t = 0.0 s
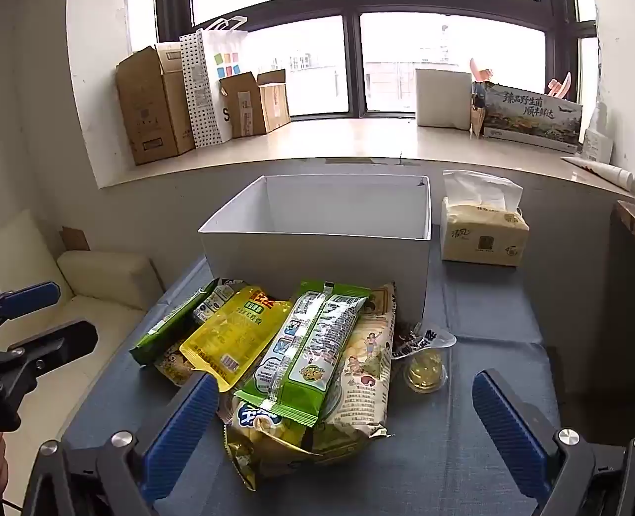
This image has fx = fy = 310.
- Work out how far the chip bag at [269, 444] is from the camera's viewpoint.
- Around 188 mm
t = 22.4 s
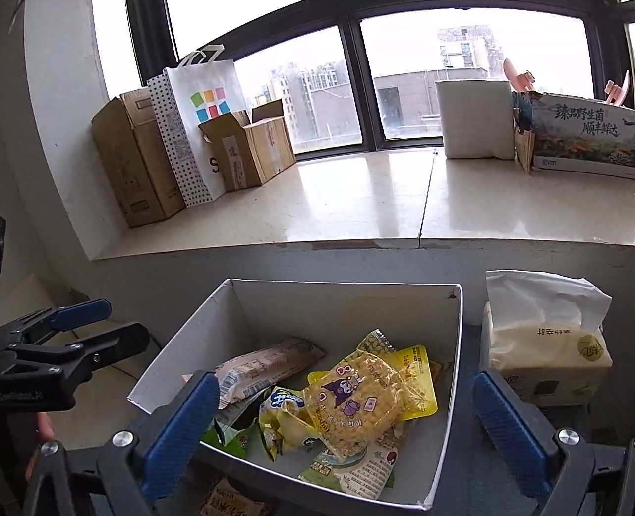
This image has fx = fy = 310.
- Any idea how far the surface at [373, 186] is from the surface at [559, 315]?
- Around 398 mm
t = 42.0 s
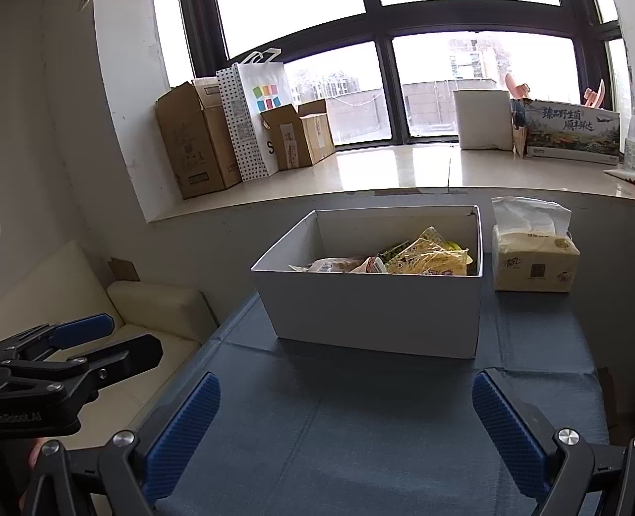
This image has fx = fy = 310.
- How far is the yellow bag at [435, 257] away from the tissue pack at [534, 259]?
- Around 164 mm
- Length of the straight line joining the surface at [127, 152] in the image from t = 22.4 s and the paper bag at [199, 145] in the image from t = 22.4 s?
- Around 221 mm
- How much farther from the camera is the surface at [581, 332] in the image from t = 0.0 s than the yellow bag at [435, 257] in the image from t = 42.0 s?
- 196 mm
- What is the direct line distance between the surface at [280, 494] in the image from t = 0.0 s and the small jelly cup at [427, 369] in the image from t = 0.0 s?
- Around 190 mm
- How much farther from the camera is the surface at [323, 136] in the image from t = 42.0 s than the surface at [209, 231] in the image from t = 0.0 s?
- 608 mm
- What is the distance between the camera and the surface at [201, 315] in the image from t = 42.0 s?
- Around 959 mm
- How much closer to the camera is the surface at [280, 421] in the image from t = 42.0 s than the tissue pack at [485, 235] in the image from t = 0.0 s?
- 95 mm
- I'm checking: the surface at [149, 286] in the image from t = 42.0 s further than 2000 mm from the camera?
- Nope
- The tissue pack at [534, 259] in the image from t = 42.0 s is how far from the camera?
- Around 360 mm
